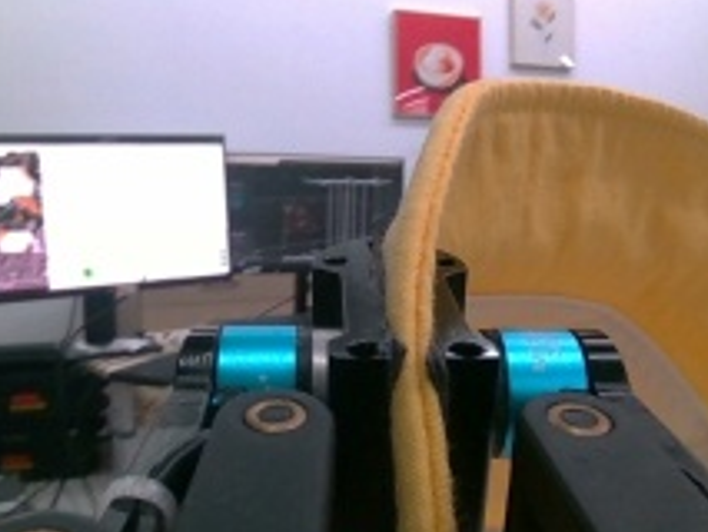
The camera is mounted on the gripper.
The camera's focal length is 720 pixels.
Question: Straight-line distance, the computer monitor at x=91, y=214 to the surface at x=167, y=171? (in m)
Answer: ~0.21m

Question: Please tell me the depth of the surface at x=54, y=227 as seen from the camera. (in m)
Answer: ~1.59m

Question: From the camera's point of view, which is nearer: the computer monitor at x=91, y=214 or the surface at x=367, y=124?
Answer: The computer monitor at x=91, y=214

